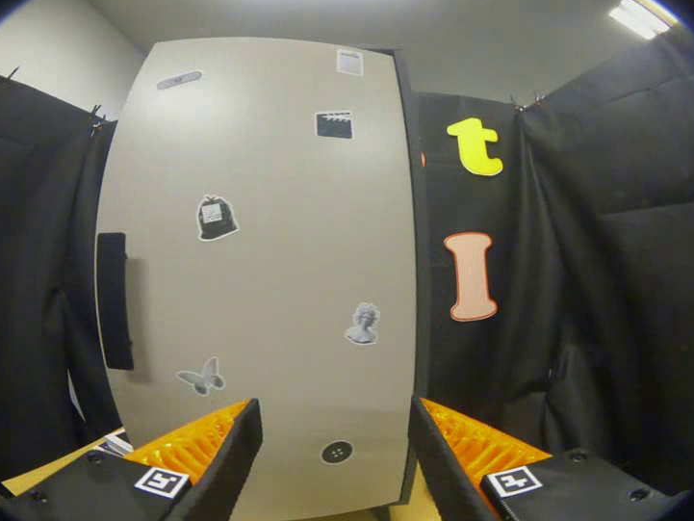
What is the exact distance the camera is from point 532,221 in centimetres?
86.2

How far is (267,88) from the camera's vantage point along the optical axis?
0.291m

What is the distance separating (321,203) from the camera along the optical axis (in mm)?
308

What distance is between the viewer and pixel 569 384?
666 millimetres

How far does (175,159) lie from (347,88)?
0.225m

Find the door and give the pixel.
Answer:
(267,276)

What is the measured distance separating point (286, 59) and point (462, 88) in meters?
1.004

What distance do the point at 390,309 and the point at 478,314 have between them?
0.626m

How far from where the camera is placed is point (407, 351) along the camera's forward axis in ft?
1.086

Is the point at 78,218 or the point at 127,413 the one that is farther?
the point at 78,218

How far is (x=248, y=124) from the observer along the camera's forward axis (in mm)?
283

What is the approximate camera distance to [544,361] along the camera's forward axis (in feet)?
2.485

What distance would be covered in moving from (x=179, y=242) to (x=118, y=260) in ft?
0.204

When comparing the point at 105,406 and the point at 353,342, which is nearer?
the point at 353,342

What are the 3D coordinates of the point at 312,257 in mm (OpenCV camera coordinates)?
(-34, -3, 301)

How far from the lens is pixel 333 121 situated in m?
0.318

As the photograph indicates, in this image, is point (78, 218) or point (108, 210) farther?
point (78, 218)

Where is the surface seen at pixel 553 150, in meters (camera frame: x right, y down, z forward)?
(0.676, -0.413, 0.777)
